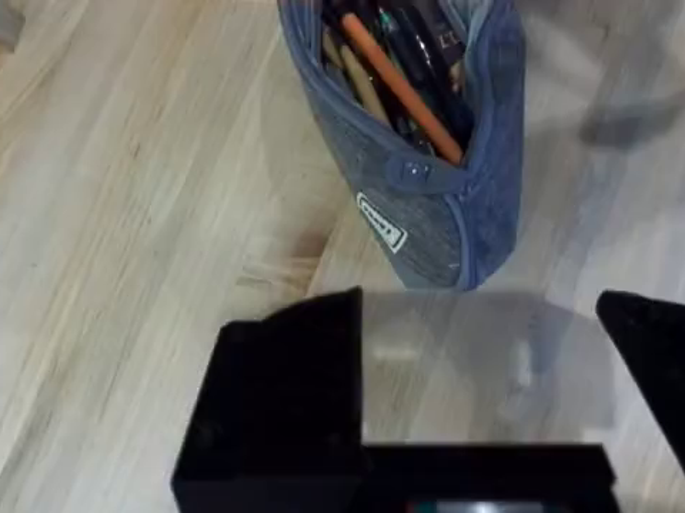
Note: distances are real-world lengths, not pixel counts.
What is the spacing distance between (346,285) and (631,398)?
7.30 inches

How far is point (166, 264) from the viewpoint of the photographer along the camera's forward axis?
1.135ft

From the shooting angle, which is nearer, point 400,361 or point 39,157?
point 400,361

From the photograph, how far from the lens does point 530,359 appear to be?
0.313 meters

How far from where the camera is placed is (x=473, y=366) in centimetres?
31.6

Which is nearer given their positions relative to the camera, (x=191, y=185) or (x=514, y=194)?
(x=514, y=194)

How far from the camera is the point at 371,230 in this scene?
13.21 inches

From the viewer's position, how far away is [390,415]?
0.316m

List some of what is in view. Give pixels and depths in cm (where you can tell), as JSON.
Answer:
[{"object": "bag", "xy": [410, 143]}, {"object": "orange pen", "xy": [403, 86], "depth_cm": 29.8}]

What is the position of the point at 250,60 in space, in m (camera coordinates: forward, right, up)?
(0.363, -0.063, 0.135)

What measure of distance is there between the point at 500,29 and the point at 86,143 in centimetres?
27.8

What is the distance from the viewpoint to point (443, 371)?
317 millimetres

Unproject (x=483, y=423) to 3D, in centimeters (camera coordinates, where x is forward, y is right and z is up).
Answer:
(31.0, 8.5, -10.1)

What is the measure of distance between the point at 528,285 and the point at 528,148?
8.9 cm

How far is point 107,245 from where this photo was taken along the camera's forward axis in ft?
1.155

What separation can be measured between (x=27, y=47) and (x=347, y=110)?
274 mm

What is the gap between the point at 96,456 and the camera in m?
0.331

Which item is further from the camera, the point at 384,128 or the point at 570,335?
the point at 570,335
